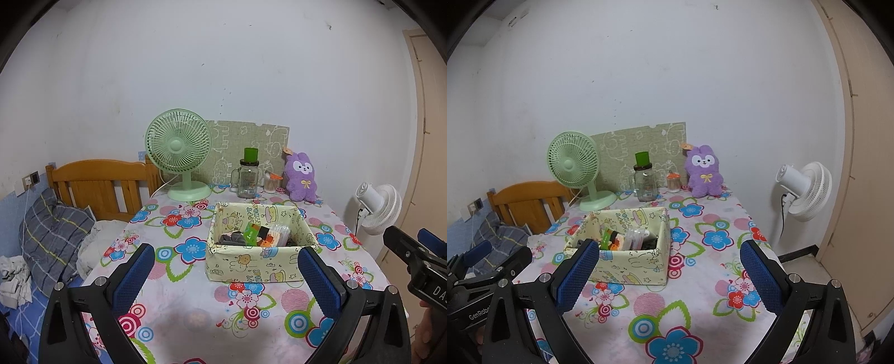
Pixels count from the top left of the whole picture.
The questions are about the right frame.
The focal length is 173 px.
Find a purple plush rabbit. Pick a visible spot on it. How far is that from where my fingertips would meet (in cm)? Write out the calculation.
Where the fingertips would meet: pixel (670, 239), depth ~ 12.9 cm
Purple plush rabbit: pixel (705, 171), depth ~ 64.2 cm
Ahead = object depth - fingertip depth = 64.2 - 12.9 = 51.3 cm
Right of the fingertips ~ 13.8 cm
Down from the fingertips ~ -11.5 cm
Distance = sqrt(ahead**2 + right**2 + down**2) = sqrt(51.3**2 + 13.8**2 + (-11.5)**2) = 54.4 cm
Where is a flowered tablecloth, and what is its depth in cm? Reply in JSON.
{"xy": [698, 280], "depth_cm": 30.6}
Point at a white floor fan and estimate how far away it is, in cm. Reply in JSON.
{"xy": [805, 190], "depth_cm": 58.6}
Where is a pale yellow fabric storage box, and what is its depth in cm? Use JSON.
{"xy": [637, 262], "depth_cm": 27.3}
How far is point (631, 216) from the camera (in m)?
0.41
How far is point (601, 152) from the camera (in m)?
0.74
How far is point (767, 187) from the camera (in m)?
0.80
